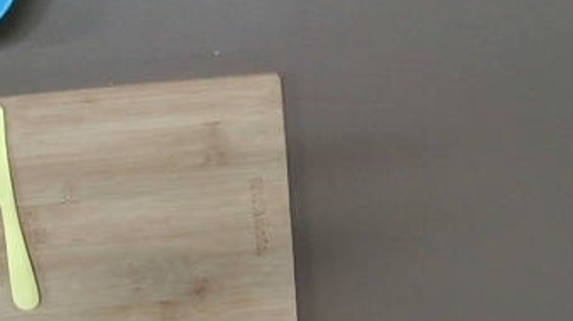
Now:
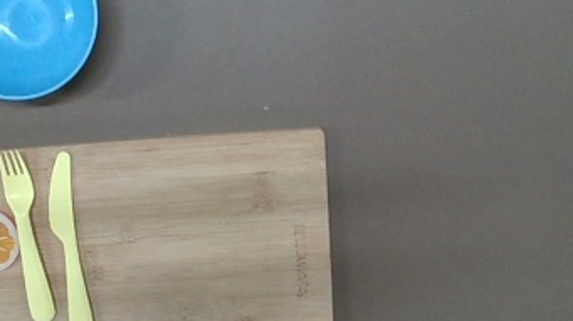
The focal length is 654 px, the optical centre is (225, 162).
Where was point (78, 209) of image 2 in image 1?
[14, 167]
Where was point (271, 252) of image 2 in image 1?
[226, 209]
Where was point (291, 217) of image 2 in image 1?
[247, 170]
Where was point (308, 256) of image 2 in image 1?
[266, 211]
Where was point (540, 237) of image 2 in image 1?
[511, 185]
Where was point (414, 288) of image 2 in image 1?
[379, 242]
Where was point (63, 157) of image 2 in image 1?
out of view
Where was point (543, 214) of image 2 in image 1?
[514, 160]
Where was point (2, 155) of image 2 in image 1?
out of view
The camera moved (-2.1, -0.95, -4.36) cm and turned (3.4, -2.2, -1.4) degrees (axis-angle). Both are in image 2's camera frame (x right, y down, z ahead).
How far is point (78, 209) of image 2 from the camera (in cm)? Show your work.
Same point in image 1: (14, 167)
Lens distortion: small
Corrected for the turn = (14, 167) rotated by (-3.4, 2.2, 1.4) degrees = (40, 201)
Shift in x = 40 - 78 = -38 px
Pixels from centre = 40 - 225 = -185 px
Depth = (focal length * move right - pixels from centre * move ahead) / shift = (654 * (-2.1) - (-185) * (-4.36)) / (-38) = (-1373.4 - 806.6) / (-38) = -2180 / (-38) = 57.4 cm
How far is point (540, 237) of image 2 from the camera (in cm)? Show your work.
Same point in image 1: (511, 185)
Lens distortion: small
Corrected for the turn = (511, 185) rotated by (-3.4, 2.2, 1.4) degrees = (542, 232)
Shift in y = 232 - 237 = -5 px, too small to triangulate
Depth by eye ≈ 59.2 cm
